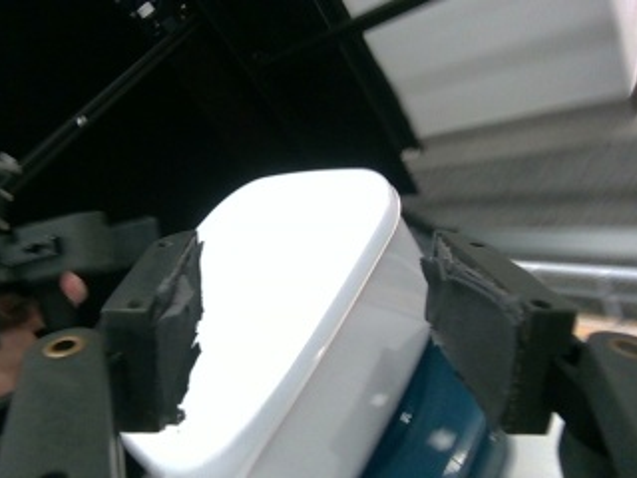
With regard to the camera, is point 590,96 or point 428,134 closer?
point 590,96

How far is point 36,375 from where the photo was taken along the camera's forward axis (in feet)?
0.191

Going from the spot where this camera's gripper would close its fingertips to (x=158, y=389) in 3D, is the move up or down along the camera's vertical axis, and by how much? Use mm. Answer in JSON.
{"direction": "down", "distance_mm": 20}

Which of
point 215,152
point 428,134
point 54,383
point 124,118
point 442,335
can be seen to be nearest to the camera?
point 54,383

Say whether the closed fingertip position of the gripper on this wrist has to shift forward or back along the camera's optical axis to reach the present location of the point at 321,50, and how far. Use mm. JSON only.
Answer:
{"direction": "forward", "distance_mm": 1044}

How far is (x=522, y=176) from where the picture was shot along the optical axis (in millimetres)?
1289

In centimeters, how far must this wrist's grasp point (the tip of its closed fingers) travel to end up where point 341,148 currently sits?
137.9

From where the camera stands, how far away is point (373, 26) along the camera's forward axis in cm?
101.7

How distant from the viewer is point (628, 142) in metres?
1.189

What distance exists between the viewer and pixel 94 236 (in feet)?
0.591

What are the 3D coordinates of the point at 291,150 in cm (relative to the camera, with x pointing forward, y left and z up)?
(148.3, 9.5, 30.4)

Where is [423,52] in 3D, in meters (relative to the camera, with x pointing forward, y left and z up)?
(1.483, -0.347, 0.624)

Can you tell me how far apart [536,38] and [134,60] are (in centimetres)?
115.4

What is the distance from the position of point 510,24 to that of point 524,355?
58.88 inches

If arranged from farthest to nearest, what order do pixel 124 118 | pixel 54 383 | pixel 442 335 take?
pixel 124 118 > pixel 442 335 > pixel 54 383

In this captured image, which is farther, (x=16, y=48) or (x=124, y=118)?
(x=124, y=118)

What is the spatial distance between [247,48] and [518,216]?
906 millimetres

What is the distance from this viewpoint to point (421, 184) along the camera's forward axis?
1.500 metres

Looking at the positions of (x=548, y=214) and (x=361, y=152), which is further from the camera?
(x=361, y=152)

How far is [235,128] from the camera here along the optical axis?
4.527ft

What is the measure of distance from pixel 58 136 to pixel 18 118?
0.094 meters

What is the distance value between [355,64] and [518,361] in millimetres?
1268

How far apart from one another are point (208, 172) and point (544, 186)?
95.6 centimetres

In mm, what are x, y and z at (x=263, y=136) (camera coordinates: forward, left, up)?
(1456, 187, 347)

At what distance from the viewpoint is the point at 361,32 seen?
104.3cm

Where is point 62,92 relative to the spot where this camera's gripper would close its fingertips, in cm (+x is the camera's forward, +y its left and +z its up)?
(90.1, 63.2, 37.0)

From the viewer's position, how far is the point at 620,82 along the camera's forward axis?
132.2cm
